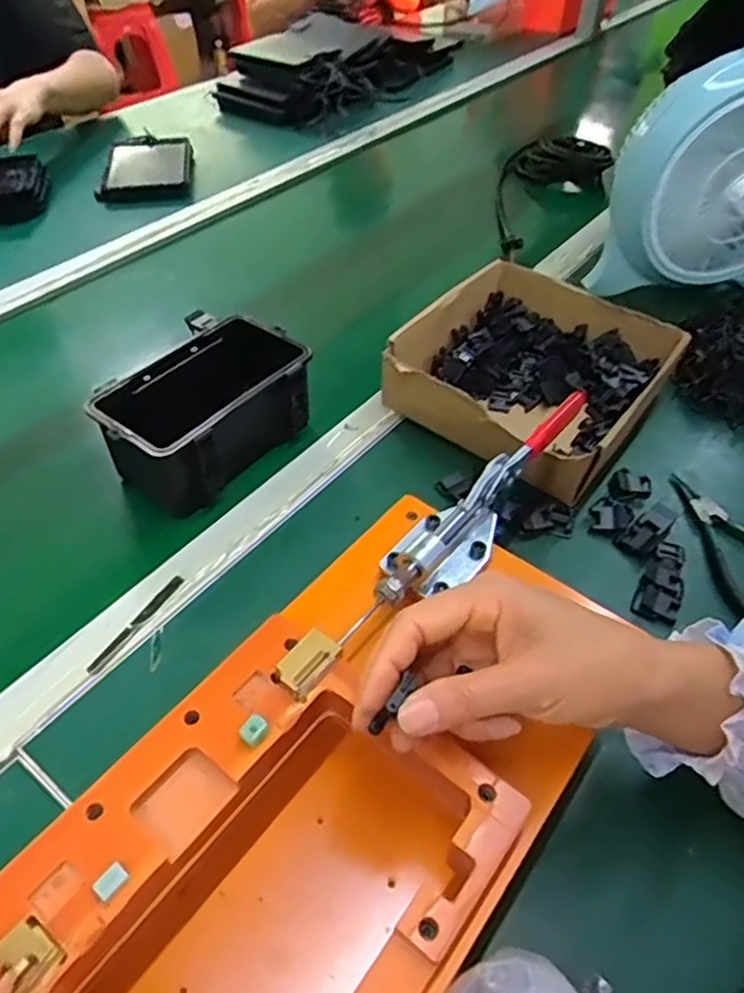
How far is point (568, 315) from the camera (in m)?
0.601
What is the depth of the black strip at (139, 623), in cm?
48.0
